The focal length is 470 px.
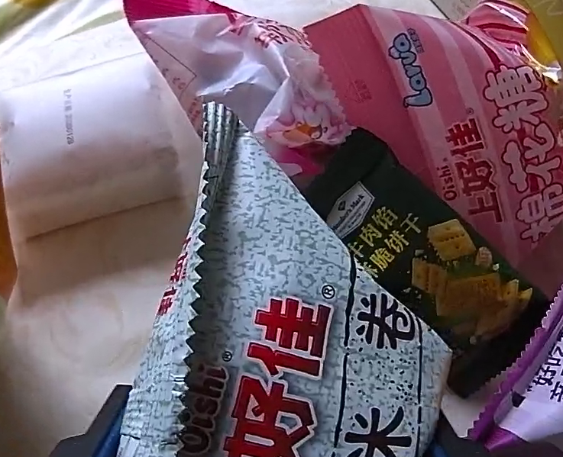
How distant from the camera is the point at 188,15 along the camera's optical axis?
0.155 metres

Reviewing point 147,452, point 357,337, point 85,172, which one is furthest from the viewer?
point 85,172

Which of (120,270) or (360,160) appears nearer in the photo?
(360,160)

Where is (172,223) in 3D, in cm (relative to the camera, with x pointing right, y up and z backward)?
(-4.2, 0.2, -18.0)

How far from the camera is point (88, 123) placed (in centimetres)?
16.0

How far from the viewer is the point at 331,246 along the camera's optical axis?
9.4cm

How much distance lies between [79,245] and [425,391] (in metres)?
0.140

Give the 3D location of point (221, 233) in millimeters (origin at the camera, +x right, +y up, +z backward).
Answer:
(-11, -1, -87)

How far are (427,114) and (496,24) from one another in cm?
5.1

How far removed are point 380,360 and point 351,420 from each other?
1.4 centimetres

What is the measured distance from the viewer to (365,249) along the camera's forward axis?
0.147 metres

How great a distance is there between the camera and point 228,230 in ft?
0.289

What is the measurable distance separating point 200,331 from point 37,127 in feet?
0.412

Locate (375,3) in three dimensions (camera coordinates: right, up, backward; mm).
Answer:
(57, 139, -260)

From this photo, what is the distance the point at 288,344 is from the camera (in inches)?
3.23

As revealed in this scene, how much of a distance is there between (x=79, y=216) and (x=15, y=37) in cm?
45.2

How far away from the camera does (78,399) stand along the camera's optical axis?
0.146 metres

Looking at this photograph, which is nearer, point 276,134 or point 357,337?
point 357,337

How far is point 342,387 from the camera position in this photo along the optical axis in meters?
0.082

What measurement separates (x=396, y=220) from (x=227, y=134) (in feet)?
0.228

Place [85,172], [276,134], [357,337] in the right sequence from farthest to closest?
[85,172]
[276,134]
[357,337]

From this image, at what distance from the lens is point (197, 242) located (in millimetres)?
84
